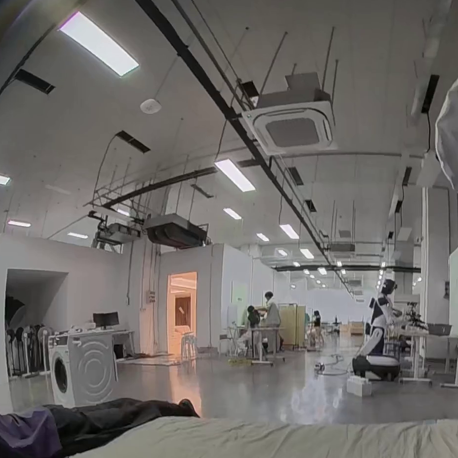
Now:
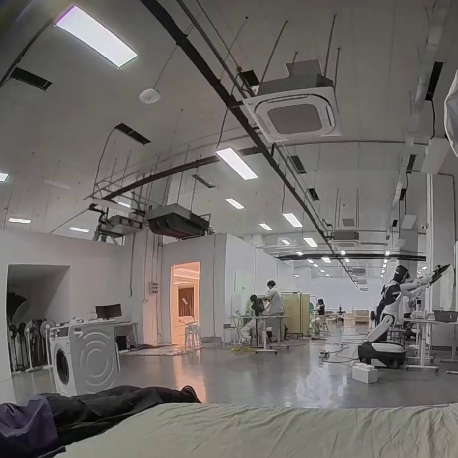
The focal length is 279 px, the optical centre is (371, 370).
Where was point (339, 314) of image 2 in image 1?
[335, 326]
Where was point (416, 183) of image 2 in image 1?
[412, 196]
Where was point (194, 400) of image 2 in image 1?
[192, 413]
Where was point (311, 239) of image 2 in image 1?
[308, 250]
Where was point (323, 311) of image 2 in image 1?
[318, 323]
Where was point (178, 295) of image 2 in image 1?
[175, 304]
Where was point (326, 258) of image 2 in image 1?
[322, 270]
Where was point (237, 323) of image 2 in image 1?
[233, 334]
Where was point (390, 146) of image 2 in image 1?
[387, 159]
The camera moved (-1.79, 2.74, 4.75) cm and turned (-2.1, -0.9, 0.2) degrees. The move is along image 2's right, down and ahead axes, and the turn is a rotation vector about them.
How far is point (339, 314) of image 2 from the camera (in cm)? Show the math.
Match in image 1: (335, 326)
Lens distortion: small
Without the rotation = (335, 326) rotated by (2.1, 0.9, -0.2) degrees = (339, 316)
Shift in y = 316 - 314 = 2 px, too small to triangulate
Estimated depth ~ 709.9 cm
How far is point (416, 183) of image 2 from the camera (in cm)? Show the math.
Match in image 1: (412, 196)
Lens distortion: too large to triangulate
Estimated depth ~ 600.0 cm
